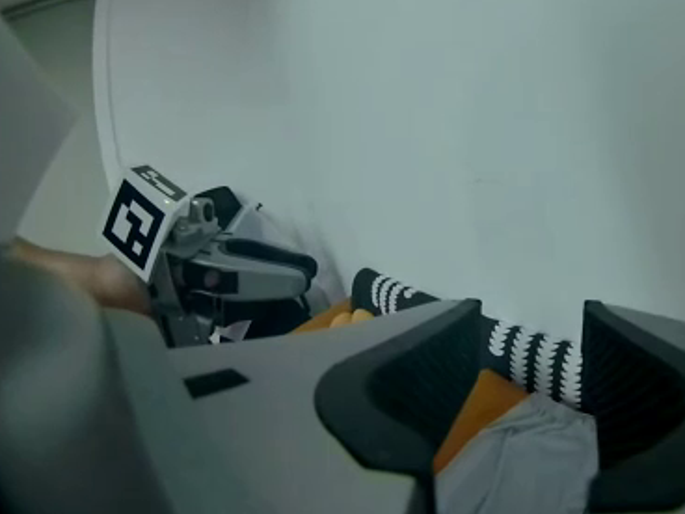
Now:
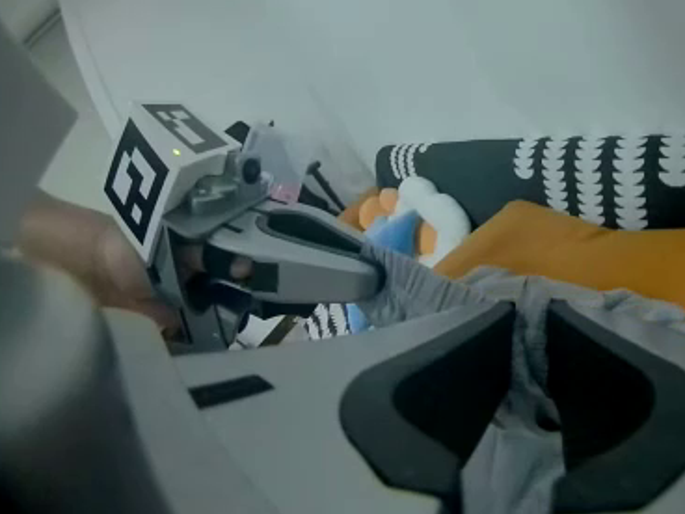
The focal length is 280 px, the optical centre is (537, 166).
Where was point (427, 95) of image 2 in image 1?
[424, 260]
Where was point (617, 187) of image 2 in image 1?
[563, 380]
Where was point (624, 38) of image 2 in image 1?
[581, 295]
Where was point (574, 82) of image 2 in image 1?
[544, 305]
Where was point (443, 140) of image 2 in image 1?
[428, 293]
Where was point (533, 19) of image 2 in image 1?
[523, 262]
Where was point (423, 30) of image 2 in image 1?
[436, 224]
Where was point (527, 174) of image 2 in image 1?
[499, 352]
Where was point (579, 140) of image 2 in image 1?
[541, 340]
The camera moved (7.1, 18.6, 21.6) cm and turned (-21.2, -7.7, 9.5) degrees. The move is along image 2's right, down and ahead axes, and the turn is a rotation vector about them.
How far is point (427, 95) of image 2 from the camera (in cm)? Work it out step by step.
Match in image 1: (424, 260)
Lens distortion: too large to triangulate
Estimated depth ≈ 64.2 cm
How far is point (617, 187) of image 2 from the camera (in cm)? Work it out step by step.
Match in image 1: (563, 380)
Lens distortion: too large to triangulate
Estimated depth ≈ 38.7 cm
